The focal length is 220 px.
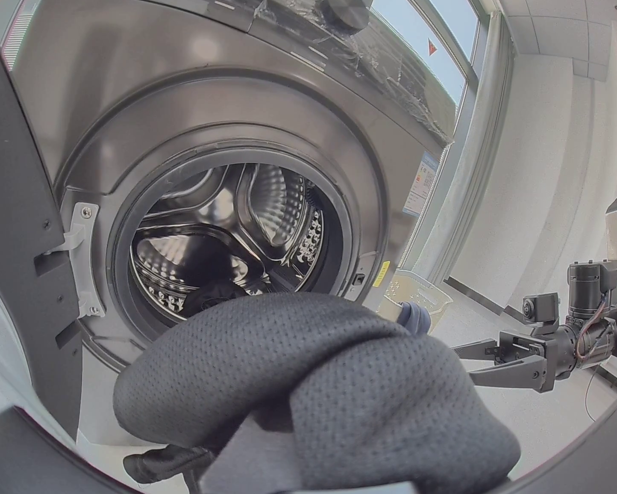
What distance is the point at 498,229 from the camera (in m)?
1.772

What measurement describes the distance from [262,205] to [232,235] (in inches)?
4.29

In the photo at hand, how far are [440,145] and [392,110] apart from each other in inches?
5.74

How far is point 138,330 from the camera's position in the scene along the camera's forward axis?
0.726 ft

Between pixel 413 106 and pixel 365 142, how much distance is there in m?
0.100

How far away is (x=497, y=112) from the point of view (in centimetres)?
145.4

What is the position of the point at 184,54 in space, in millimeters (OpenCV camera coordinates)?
(-105, -158, 130)

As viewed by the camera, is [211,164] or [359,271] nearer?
[211,164]

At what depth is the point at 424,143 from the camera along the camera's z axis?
12.11 inches

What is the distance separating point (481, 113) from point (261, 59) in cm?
212.3

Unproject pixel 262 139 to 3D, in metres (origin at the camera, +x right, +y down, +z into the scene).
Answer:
(-0.047, -0.107, 0.205)

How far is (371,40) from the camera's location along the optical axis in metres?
0.190

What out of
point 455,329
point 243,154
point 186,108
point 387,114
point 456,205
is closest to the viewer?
point 186,108

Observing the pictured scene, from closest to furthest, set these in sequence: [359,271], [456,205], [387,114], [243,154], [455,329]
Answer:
[243,154] → [387,114] → [359,271] → [455,329] → [456,205]

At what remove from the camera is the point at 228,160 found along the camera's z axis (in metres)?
0.196

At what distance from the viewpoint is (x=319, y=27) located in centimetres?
15.8

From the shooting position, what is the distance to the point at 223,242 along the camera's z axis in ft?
1.747

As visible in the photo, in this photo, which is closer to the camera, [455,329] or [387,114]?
[387,114]

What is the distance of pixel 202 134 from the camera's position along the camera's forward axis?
17.7 centimetres

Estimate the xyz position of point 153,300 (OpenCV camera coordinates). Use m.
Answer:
(-0.230, 0.083, 0.287)

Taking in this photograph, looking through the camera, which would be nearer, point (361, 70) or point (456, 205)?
point (361, 70)

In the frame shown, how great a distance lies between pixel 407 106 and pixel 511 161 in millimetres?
2436

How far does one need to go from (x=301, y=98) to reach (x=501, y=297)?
100.86 inches
